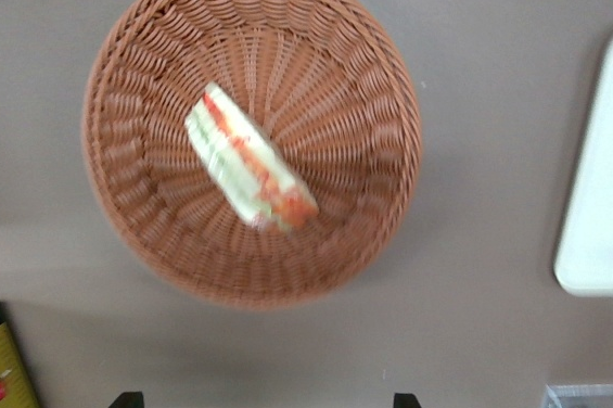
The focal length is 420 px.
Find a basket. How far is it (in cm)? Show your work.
Pixel: (138, 231)
Endpoints: (85, 153), (420, 153)
Apparent span = 420 - 85 = 335 px
Real span: about 29.1 cm
Distance from the camera = focal length * real span / apparent span = 420 * 29.1 / 335 = 36.5 cm
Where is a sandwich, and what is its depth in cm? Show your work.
Pixel: (250, 174)
Endpoints: (217, 186), (270, 142)
Apparent span = sqrt((270 - 217)^2 + (186 - 142)^2) = 69 px
Real span: about 5.3 cm
Distance from the camera = focal length * real span / apparent span = 420 * 5.3 / 69 = 32.3 cm
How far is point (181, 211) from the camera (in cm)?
43.2
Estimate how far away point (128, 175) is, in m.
0.400
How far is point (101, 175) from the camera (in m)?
0.373
